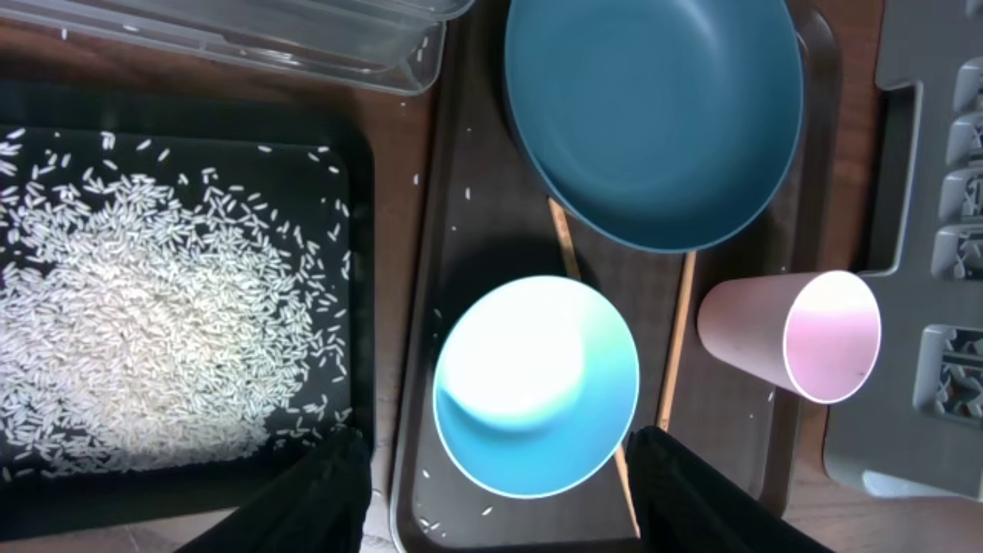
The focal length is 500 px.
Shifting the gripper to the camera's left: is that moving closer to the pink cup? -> no
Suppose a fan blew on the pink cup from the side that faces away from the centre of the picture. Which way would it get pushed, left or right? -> left
